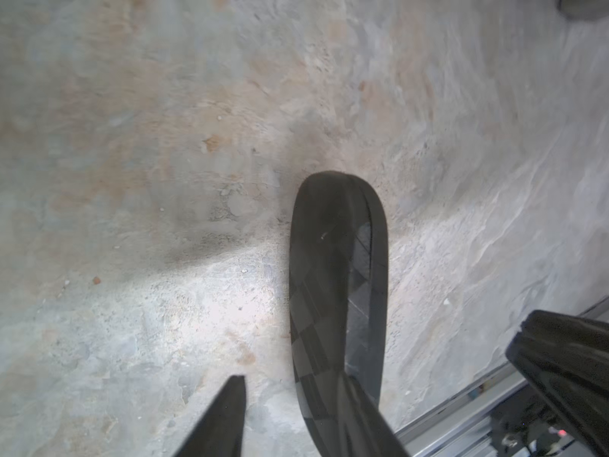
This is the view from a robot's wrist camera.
In this image, which is closer: the spot at [526, 248] or the spot at [179, 222]? Answer: the spot at [179, 222]
Tell me which of the spot at [260, 68] and the spot at [186, 428] is more distant from the lens. Answer: the spot at [186, 428]
What's the straight distance from the spot at [128, 267] over to the spot at [186, 428]? A rough figure will do. Answer: about 10 centimetres
is the camera less than 9 centimetres away from the spot at [470, 92]
(yes/no) Answer: no
Give me the direct distance from the spot at [179, 222] to the spot at [526, 248]. A rough figure will do. Answer: about 28 centimetres
How far away from the viewer does the spot at [241, 47] sit? A rough figure will do. Answer: about 12 centimetres
How far back from the lens is the spot at [128, 267]? A rough figure will do. Answer: about 12 centimetres
Roughly how far is the spot at [470, 92] from the spot at [260, 68] in the actual scene? A rough figure will do. Answer: about 14 centimetres
